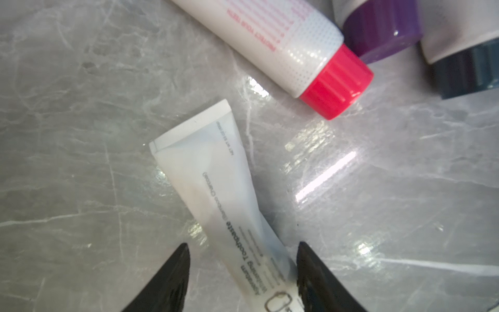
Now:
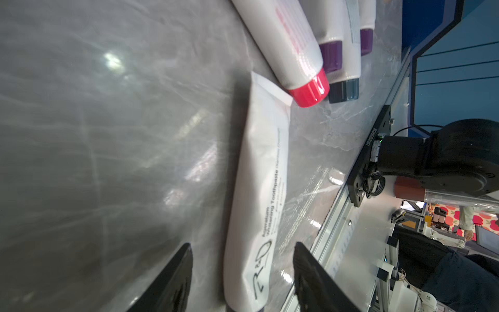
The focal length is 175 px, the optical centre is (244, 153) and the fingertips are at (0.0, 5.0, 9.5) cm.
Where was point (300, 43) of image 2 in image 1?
[273, 35]
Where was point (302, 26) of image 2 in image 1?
[275, 10]
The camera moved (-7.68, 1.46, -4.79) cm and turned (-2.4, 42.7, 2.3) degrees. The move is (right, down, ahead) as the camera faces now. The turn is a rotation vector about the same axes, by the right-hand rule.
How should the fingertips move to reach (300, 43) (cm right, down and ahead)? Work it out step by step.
Match in image 1: (273, 35)
Lens distortion: small
Without the rotation = (273, 35) rotated by (2.4, -42.7, -2.3) degrees = (121, 1)
Disparity in x = 121 - 300 = -179 px
Pixels from centre = 121 - 244 = -123 px
Depth = (focal length * move right - pixels from centre * move ahead) / disparity = (175 * (-7.68) - (-123) * (-4.79)) / (-179) = (-1344 - 589.17) / (-179) = -1933.17 / (-179) = 10.8 cm
Right of the camera ~ 3.5 cm
Down from the camera ~ -6.4 cm
Offset = (right, down, depth) - fingertips = (3.5, -6.4, 10.8) - (0.0, 5.0, 9.5) = (3.5, -11.4, 1.3) cm
Between the fingers? no
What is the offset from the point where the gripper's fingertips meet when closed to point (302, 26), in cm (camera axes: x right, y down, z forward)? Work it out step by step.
Match in image 1: (275, 10)
Lens distortion: small
Without the rotation = (275, 10) rotated by (2.4, -42.7, -2.3) degrees = (122, -30)
Disparity in x = 122 - 302 = -180 px
Pixels from centre = 122 - 244 = -122 px
Depth = (focal length * move right - pixels from centre * move ahead) / disparity = (175 * (-7.68) - (-122) * (-4.79)) / (-180) = (-1344 - 584.38) / (-180) = -1928.38 / (-180) = 10.7 cm
Right of the camera ~ 3.6 cm
Down from the camera ~ -7.3 cm
Offset = (right, down, depth) - fingertips = (3.6, -7.3, 10.7) - (0.0, 5.0, 9.5) = (3.6, -12.3, 1.2) cm
Between the fingers? no
